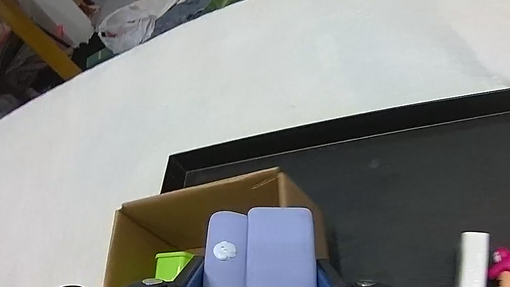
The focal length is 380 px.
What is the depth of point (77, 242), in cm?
43.4
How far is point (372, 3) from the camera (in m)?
0.436
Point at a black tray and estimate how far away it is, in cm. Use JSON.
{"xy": [396, 182], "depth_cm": 31.6}
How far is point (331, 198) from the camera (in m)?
0.333
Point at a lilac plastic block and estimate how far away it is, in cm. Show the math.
Location: (281, 266)
Endpoints: (246, 268), (316, 268)
Span in the image = 316 - 246 = 70 px
Physical span ≈ 2.3 cm
Distance = focal length * physical span / span in the image = 380 * 2.3 / 70 = 12.5 cm
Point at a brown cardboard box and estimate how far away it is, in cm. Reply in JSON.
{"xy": [170, 221], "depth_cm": 29.7}
